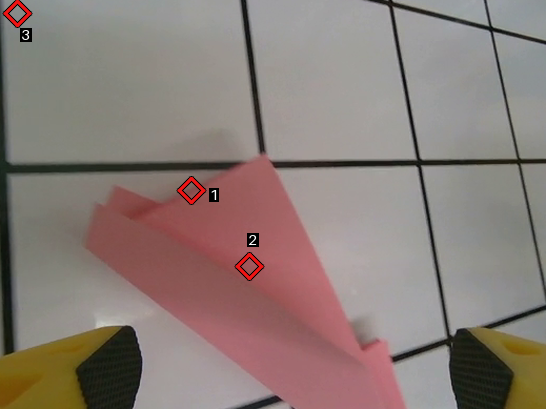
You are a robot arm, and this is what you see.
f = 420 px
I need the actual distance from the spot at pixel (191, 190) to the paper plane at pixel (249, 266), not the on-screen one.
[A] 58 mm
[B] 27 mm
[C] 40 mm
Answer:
C
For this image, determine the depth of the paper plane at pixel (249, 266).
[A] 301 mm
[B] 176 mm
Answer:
B
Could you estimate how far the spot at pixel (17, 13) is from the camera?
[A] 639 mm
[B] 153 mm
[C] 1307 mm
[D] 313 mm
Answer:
B
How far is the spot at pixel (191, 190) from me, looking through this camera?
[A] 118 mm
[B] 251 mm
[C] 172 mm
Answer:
C
